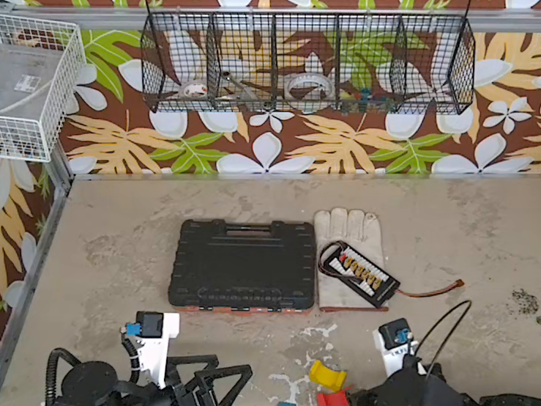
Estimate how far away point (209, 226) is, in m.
1.066
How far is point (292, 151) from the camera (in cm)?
121.7
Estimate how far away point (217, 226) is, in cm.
107.0
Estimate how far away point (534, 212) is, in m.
1.172
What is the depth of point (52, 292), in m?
1.046
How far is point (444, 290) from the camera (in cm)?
104.2
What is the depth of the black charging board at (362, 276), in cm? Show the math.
Physical size ≈ 14.7 cm
Endpoints: (330, 253), (393, 298)
Size in the image = √((393 − 330)² + (298 − 253)²) = 77 px
Focal length ≈ 540 px
Depth = focal length × physical size ÷ size in the image = 540 × 14.7 ÷ 77 = 103.1 cm
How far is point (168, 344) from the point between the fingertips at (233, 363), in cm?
10.4
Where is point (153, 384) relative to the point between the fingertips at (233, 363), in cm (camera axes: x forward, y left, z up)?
-6.3, 9.0, -1.0
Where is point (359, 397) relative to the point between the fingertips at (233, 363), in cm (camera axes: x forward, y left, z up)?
-5.9, -16.1, -2.7
